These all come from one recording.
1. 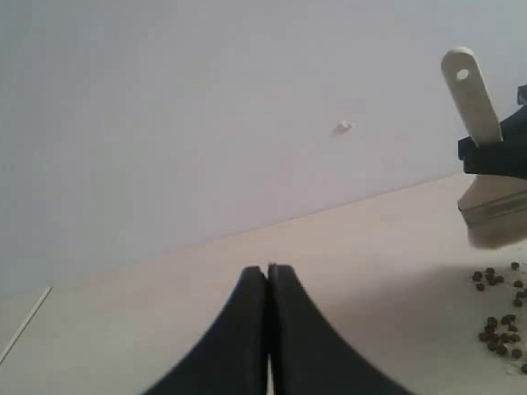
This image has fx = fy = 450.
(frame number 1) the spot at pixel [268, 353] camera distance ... 100 millimetres
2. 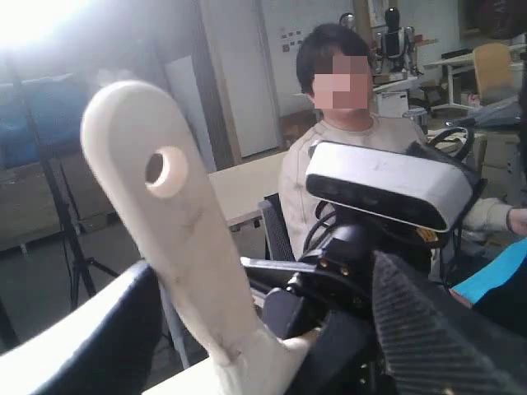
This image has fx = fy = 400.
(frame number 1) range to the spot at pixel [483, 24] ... 591 millimetres
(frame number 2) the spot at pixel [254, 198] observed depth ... 1386 millimetres
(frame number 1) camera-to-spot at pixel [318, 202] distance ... 699 millimetres
